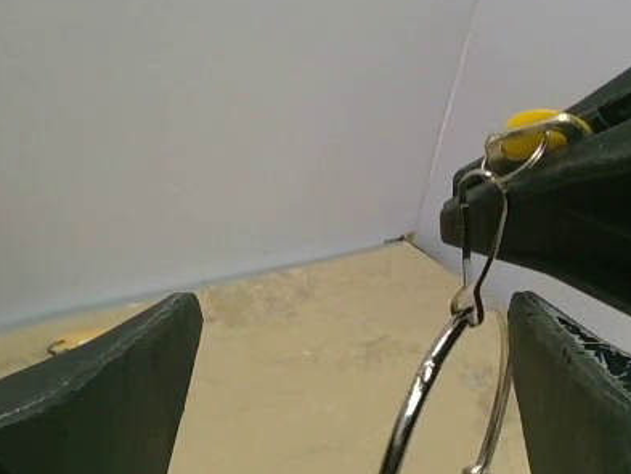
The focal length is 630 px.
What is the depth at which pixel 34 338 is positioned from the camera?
59.6 centimetres

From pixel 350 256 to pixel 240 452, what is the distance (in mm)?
373

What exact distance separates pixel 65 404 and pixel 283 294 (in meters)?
0.64

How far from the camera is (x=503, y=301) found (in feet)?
2.67

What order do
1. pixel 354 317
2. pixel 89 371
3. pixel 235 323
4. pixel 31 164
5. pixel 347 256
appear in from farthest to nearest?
pixel 347 256
pixel 354 317
pixel 235 323
pixel 31 164
pixel 89 371

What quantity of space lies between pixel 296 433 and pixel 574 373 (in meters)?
0.47

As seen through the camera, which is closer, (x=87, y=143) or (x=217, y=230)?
(x=87, y=143)

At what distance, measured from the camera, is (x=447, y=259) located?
2.965 feet

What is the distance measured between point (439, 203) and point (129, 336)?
0.83 metres

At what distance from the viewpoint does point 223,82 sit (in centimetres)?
65.2

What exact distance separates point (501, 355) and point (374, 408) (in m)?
0.19

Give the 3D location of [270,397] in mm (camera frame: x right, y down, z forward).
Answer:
(-39, 144, 578)

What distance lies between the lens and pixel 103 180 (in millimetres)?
628

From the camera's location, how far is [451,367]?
66.1 centimetres

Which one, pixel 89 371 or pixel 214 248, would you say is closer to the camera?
pixel 89 371

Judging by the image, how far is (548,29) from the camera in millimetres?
729

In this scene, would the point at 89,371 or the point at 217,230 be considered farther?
the point at 217,230

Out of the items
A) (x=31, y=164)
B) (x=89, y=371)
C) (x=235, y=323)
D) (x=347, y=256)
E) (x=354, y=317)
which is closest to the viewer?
(x=89, y=371)

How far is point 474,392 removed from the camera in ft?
2.06

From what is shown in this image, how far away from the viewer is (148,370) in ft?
0.39

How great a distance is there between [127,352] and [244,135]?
60.4 centimetres

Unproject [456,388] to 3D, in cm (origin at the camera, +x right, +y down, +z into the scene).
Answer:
(14.4, 15.3, 63.2)

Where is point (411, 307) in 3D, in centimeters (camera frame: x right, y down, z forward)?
(11.7, 8.5, 75.1)
